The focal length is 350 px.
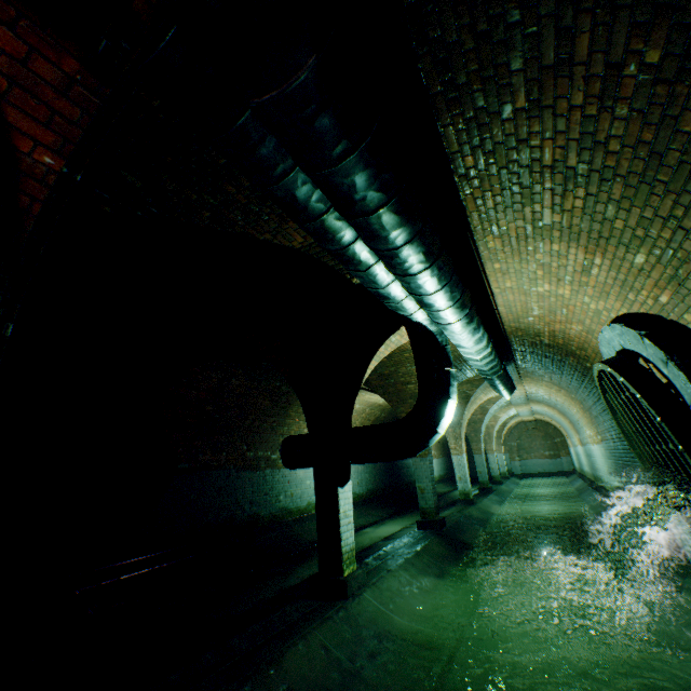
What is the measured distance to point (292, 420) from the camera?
12125 mm

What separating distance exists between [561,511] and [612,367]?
11797mm

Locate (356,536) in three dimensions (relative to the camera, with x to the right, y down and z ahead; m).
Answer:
(0.38, 6.35, 11.52)

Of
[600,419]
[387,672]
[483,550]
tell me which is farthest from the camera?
[600,419]

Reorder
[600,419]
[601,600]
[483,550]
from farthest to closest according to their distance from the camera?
[600,419] > [483,550] > [601,600]

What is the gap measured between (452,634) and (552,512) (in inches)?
446

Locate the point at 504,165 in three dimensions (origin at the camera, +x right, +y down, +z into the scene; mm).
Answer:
(1477, -1668, 3205)

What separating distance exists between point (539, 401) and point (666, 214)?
57.4 feet

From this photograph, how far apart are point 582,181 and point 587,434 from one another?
46.1 ft

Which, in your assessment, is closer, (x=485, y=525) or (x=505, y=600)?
(x=505, y=600)

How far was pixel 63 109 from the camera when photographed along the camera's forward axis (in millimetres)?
1620

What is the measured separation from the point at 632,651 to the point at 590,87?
5.32 m

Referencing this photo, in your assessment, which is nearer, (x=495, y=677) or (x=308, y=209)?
(x=308, y=209)

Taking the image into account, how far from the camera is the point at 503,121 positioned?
2760 mm

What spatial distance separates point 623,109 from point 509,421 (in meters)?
26.7

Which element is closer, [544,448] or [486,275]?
[486,275]

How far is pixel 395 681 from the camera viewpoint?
3.44 m

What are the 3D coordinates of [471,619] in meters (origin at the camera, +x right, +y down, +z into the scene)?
(1.79, 3.91, 4.93)

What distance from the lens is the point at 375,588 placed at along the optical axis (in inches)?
203

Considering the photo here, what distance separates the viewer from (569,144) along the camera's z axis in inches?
107

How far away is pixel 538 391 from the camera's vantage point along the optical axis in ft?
49.5

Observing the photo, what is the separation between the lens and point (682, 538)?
15.4 feet

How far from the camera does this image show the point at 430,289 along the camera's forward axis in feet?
11.9
